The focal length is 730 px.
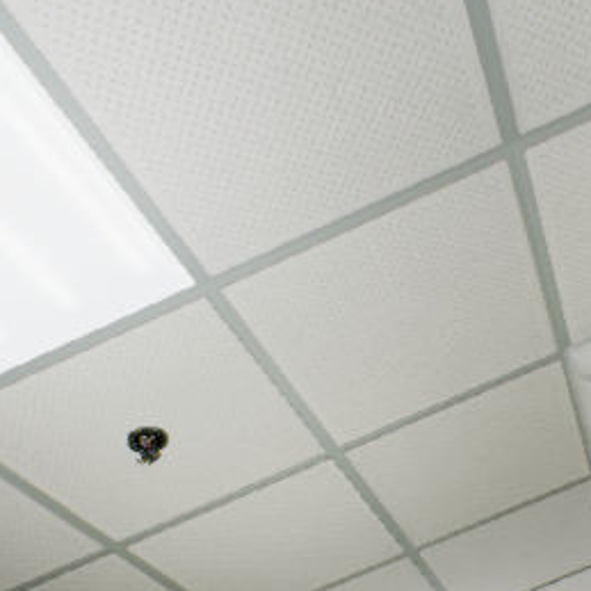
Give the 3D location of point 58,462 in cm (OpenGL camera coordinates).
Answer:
(-82, -60, -269)

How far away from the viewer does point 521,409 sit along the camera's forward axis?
2.93 m

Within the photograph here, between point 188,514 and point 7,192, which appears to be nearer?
point 7,192

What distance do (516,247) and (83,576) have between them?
2.27m

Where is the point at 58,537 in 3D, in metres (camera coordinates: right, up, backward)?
(-0.91, -0.97, -2.98)

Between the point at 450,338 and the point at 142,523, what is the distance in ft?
4.80

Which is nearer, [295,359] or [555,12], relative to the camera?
[555,12]

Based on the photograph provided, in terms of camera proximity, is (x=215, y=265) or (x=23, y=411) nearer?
(x=215, y=265)

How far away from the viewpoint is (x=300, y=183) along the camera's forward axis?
2.10m

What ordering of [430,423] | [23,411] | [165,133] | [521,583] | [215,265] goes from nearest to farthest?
[165,133] < [215,265] < [23,411] < [430,423] < [521,583]

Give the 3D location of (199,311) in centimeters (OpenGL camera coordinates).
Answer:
(-28, -6, -234)

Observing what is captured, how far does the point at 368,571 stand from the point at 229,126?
252 cm

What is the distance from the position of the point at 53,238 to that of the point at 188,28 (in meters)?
0.69

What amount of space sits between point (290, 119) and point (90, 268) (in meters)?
0.71

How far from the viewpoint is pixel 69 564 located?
10.3 feet

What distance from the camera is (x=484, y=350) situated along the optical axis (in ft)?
8.73

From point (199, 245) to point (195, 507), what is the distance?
130 centimetres

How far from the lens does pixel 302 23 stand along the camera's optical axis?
1824mm

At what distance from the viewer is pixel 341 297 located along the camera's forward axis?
2.39 meters

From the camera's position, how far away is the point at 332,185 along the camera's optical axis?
2119 millimetres

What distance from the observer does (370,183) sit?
83.9 inches

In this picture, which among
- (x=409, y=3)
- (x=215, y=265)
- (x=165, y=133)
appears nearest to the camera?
(x=409, y=3)

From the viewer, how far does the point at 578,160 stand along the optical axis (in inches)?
85.8
